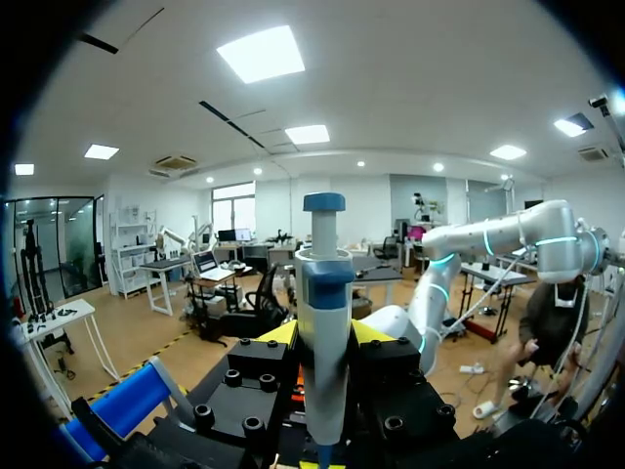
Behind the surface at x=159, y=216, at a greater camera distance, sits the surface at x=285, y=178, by 1.43 m.
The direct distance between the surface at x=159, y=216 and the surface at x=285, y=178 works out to 3.46 m.
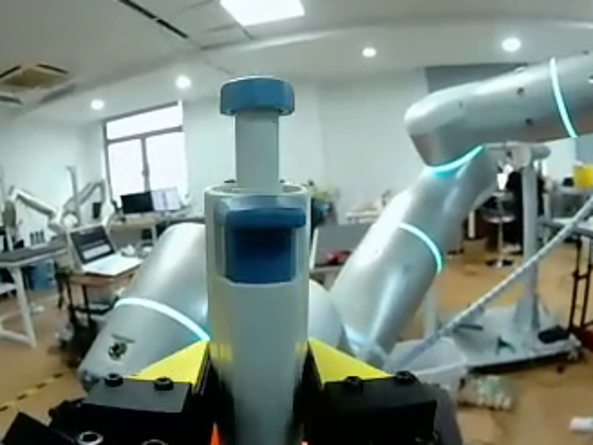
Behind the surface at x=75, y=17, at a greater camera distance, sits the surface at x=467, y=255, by 1.99 m.
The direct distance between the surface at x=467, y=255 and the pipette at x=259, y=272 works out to 4.71 m.
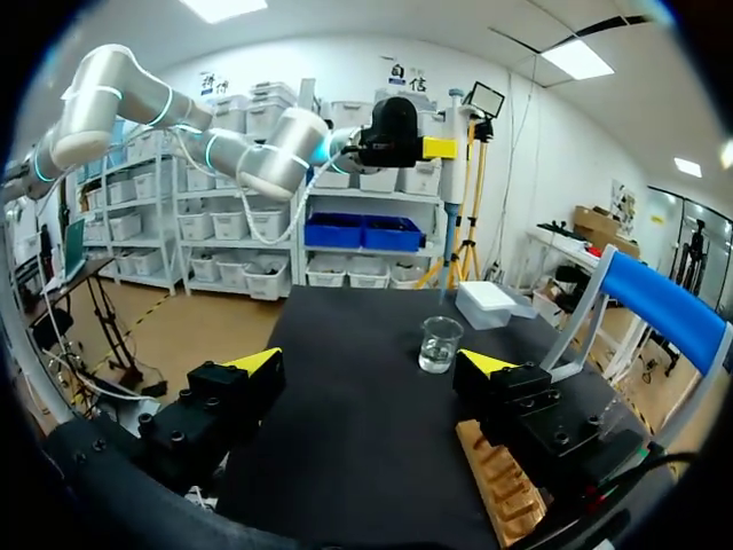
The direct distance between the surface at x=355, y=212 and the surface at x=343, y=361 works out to 1.97 m.
